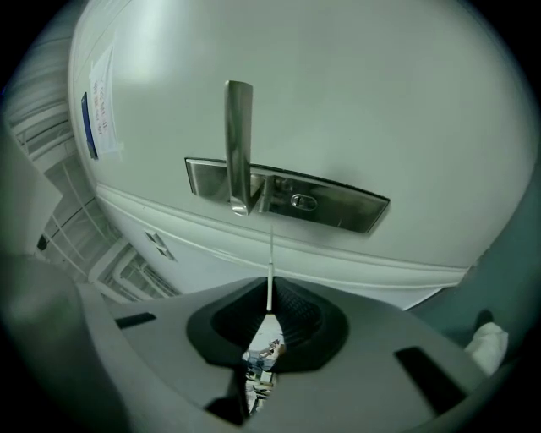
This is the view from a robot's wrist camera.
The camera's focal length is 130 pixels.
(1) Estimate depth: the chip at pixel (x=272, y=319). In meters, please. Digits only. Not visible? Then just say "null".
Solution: null
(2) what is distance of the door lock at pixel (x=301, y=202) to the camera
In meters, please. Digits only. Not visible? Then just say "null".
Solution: 0.175
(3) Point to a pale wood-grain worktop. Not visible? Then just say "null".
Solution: null
